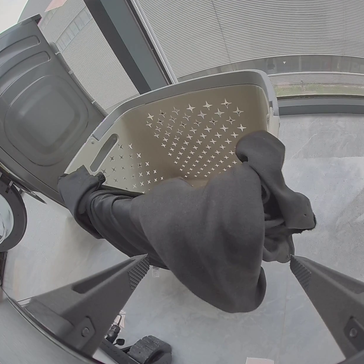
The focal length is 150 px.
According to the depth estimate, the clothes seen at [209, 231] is 8.4 cm from the camera.
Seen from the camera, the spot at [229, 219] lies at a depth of 8.0 cm.
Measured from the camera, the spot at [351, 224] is 24.1 cm away.
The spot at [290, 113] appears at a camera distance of 53.8 cm.
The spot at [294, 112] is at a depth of 52.7 cm.
